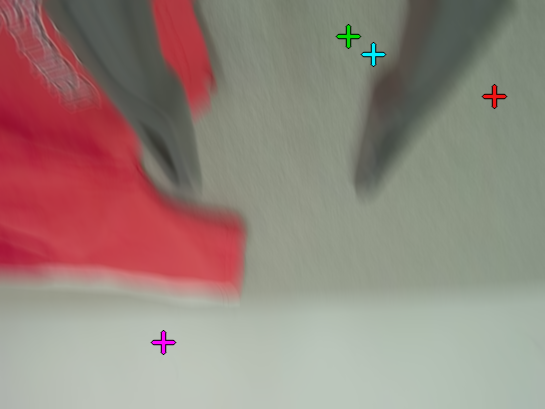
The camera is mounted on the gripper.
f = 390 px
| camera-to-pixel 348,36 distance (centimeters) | 19.8 |
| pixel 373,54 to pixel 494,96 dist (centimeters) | 7.6 |
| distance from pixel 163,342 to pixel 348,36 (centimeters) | 58.0 |
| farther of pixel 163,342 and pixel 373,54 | pixel 163,342 |
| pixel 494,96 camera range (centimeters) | 21.7 |
